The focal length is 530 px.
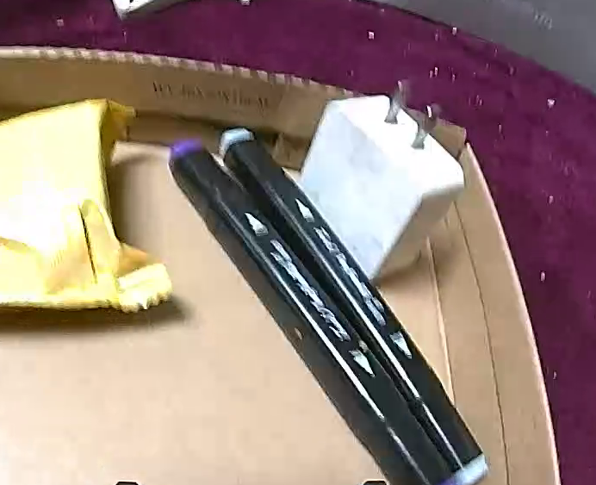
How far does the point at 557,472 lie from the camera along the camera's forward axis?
4.60 inches

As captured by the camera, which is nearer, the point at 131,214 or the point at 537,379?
the point at 537,379

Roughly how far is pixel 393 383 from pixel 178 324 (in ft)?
0.213

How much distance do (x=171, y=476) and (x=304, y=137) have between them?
13.2cm

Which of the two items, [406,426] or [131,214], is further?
[131,214]

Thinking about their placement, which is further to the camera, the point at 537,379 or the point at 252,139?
the point at 252,139

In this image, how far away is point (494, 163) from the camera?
27.0cm

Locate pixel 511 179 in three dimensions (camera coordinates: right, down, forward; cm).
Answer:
(11.2, -3.7, 26.5)

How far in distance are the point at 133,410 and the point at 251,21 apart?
24.2cm

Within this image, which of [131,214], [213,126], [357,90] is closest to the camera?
[131,214]

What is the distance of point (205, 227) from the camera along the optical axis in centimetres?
17.9

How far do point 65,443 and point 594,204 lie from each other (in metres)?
0.300

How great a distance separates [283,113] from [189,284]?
2.94 inches

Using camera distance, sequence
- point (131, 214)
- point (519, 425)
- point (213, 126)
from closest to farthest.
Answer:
point (519, 425) → point (131, 214) → point (213, 126)

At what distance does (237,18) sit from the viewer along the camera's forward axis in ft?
0.964

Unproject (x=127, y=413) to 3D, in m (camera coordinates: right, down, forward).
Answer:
(-0.046, 0.045, 0.131)

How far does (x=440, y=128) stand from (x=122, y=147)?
0.397ft

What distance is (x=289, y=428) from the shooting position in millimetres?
141

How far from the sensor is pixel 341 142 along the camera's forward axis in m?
0.167

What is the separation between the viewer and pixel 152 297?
140 millimetres

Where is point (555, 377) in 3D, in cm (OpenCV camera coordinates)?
(10.4, 4.8, 18.8)

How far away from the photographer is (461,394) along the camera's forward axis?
163 mm

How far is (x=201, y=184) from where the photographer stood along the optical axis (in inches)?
6.99
